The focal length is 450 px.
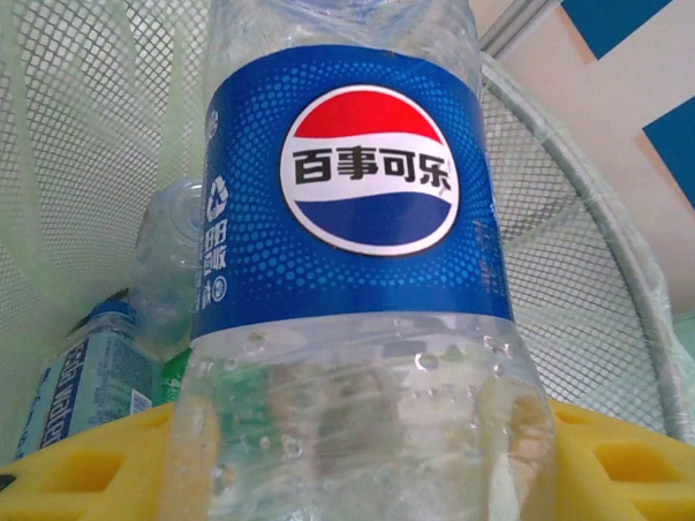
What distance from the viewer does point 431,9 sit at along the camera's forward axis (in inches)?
3.07

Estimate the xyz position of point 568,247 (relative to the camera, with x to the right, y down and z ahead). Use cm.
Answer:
(9.8, -0.6, 19.8)

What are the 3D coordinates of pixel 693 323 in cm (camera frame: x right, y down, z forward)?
(41.1, 7.5, 52.7)

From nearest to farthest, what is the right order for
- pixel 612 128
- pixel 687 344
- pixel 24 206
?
pixel 24 206 → pixel 687 344 → pixel 612 128

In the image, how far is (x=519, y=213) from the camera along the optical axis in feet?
0.687

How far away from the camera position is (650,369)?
172mm

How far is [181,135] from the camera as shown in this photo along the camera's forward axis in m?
0.206

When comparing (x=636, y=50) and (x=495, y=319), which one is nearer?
(x=495, y=319)

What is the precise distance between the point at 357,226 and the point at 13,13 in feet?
0.404

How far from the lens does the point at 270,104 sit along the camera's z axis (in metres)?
0.069

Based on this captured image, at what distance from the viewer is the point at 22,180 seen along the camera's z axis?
6.22 inches

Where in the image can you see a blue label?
(355,266)

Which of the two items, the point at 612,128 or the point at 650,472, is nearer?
the point at 650,472

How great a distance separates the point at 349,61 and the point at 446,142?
0.063ft

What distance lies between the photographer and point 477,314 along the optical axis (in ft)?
0.208

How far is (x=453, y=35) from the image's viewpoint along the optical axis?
79mm

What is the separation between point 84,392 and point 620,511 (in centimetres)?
25.5

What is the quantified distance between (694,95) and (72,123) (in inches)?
25.88
